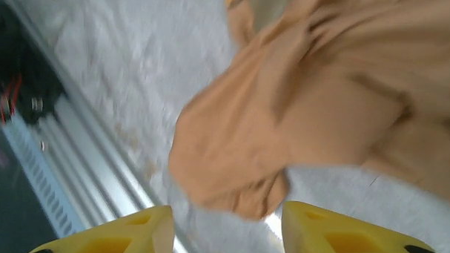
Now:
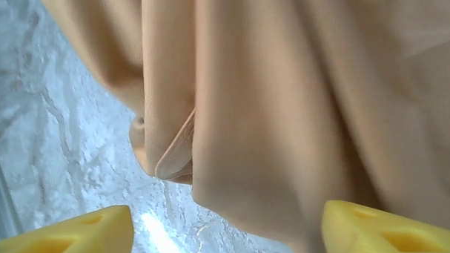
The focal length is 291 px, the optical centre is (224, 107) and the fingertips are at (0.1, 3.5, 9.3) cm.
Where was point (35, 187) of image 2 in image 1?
[99, 81]
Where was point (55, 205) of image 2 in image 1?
[120, 92]
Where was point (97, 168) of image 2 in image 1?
[149, 56]
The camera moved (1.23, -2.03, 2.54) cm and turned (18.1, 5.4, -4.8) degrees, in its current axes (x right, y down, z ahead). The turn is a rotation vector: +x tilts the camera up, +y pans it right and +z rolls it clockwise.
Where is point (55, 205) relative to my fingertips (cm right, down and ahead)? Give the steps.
In image 1: (120, 92)
Lens distortion: small
With the camera's turn undone = (120, 92) rotated by (-18.1, -5.4, 4.8) degrees = (82, 176)
Shift in y = 176 - 205 = -29 px
Pixels from centre = 176 - 107 = 69 px
Depth = (focal length * move down - pixels from centre * move ahead) / shift = (291 * (-2.03) - 69 * 2.54) / (-29) = (-590.73 - 175.26) / (-29) = -765.99 / (-29) = 26.4 cm
Right of the camera: about -15.6 cm
Down from the camera: about 9.0 cm
Offset = (right, down, depth) - fingertips = (-15.6, 9.0, 26.4) - (0.1, 3.5, 9.3) = (-15.7, 5.5, 17.1) cm
Would the fingertips close on that exact spot? no
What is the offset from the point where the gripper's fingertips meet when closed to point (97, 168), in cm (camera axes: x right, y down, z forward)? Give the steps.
In image 1: (149, 56)
Lens distortion: small
With the camera's turn undone = (149, 56) rotated by (-18.1, -5.4, 4.8) degrees = (120, 141)
Shift in y = 141 - 168 = -27 px
Pixels from centre = 141 - 107 = 34 px
Depth = (focal length * move down - pixels from centre * move ahead) / shift = (291 * (-2.03) - 34 * 2.54) / (-27) = (-590.73 - 86.36) / (-27) = -677.09 / (-27) = 25.1 cm
Right of the camera = (x - centre x) * depth / focal length = (97 - 224) * 25.1 / 291 = -11.0 cm
Down from the camera = (y - centre y) * depth / focal length = (168 - 107) * 25.1 / 291 = 5.3 cm
Offset = (right, down, depth) - fingertips = (-11.0, 5.3, 25.1) - (0.1, 3.5, 9.3) = (-11.1, 1.8, 15.8) cm
Would the fingertips close on that exact spot? no
